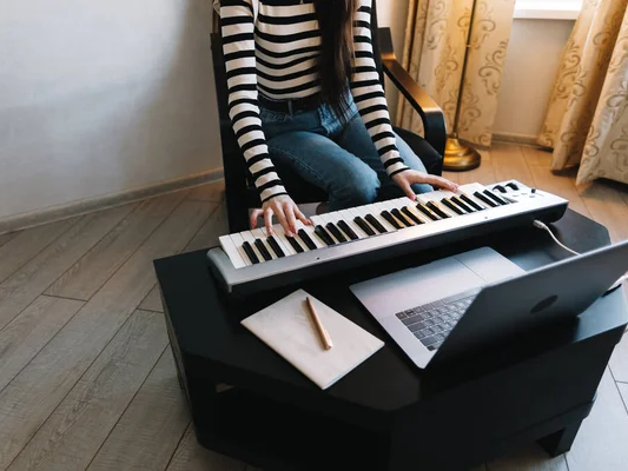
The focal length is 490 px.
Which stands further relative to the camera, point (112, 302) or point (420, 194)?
point (112, 302)

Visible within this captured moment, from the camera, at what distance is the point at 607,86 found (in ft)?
6.40

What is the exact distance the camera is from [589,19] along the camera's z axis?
7.04 ft

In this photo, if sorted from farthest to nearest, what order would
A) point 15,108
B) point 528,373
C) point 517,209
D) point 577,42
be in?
point 577,42 > point 15,108 > point 517,209 > point 528,373

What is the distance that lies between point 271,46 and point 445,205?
589 millimetres

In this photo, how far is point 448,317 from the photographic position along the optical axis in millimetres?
817

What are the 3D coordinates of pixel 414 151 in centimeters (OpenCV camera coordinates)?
(29, -25, 143)

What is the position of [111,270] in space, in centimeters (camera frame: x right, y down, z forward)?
(-68, 12, 160)

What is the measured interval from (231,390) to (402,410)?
47 centimetres

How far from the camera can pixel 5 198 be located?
5.76 ft

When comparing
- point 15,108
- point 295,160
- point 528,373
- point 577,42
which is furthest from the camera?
point 577,42

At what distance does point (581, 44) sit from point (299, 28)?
1.59 meters

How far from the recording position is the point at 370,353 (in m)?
0.75

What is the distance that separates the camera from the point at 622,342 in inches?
53.0

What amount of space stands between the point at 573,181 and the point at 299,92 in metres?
1.52

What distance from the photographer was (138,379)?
120 centimetres

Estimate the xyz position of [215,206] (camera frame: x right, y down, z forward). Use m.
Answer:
(-0.41, -0.12, 1.99)

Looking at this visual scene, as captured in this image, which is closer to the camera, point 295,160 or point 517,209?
point 517,209

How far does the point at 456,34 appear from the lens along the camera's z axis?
2275 mm

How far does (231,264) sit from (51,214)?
1337 mm

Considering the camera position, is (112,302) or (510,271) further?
(112,302)

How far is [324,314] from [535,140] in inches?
86.6

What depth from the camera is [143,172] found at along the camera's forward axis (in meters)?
2.02
